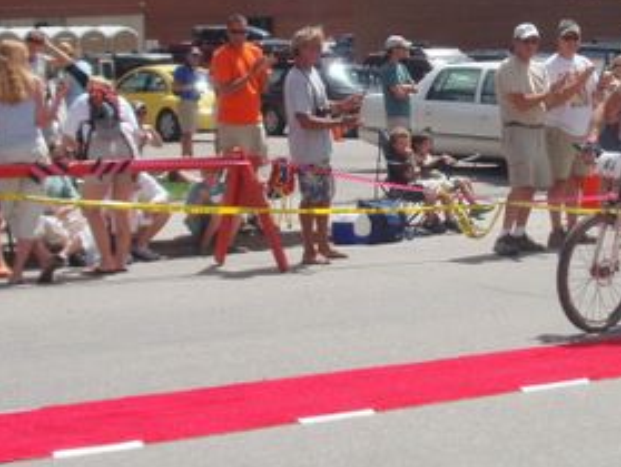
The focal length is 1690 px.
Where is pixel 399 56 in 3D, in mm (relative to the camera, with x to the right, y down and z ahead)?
(906, -1809, 17205)

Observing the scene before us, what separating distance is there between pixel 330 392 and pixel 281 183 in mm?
5496

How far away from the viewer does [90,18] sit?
5412 centimetres

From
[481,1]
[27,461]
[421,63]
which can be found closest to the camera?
[27,461]

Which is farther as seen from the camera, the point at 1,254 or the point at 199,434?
the point at 1,254

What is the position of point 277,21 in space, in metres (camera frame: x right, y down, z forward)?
(-1.49, -9.37, 74.42)

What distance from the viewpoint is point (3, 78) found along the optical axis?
41.9 ft

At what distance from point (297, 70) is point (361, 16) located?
42174 millimetres

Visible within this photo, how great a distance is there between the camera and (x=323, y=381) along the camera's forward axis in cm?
908

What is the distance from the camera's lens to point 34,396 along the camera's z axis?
884cm

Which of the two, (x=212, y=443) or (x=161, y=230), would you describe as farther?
(x=161, y=230)

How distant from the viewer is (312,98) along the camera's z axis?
13.8 m

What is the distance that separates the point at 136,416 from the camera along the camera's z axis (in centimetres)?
832

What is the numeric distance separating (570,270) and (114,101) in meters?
4.83

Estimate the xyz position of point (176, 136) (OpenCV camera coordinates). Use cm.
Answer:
(-242, -176, 3095)

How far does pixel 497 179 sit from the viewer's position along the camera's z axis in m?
21.9

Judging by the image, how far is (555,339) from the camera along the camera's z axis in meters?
10.2

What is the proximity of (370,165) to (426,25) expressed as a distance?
95.4ft

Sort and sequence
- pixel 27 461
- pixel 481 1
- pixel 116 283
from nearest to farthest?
pixel 27 461 → pixel 116 283 → pixel 481 1

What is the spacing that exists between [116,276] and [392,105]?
16.5 ft

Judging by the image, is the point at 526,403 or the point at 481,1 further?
the point at 481,1

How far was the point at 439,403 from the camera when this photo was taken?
8459 mm

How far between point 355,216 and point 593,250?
540 cm
